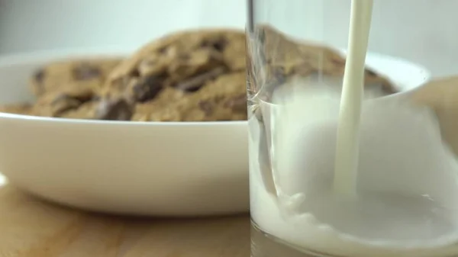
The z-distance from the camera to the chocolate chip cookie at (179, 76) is 37.2 centimetres.
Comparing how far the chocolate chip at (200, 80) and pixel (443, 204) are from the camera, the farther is the chocolate chip at (200, 80).
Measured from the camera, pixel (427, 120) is 27.2 centimetres away.
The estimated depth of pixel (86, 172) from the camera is 31.7 centimetres.
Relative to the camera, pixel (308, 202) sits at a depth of 26.8 centimetres.
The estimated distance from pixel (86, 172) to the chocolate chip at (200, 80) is 7.3 centimetres.
